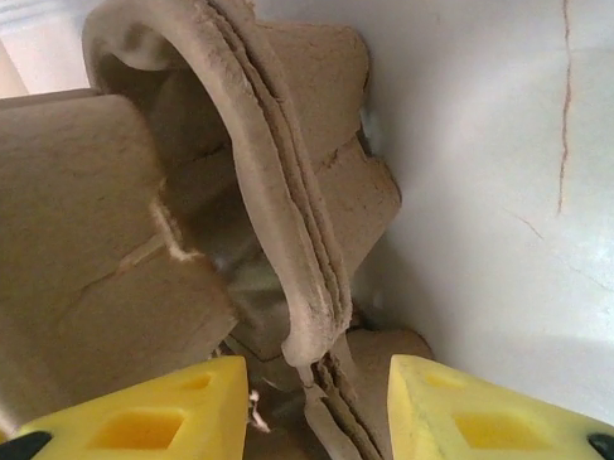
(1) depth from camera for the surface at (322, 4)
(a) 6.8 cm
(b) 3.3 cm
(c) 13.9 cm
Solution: c
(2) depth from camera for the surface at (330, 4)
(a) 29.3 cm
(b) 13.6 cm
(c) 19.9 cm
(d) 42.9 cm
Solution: b
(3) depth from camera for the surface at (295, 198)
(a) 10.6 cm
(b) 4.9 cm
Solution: a
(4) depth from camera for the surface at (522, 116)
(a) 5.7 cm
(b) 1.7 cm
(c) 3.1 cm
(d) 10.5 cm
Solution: d
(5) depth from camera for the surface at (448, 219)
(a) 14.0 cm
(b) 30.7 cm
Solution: a
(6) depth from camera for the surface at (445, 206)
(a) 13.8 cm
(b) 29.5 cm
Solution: a
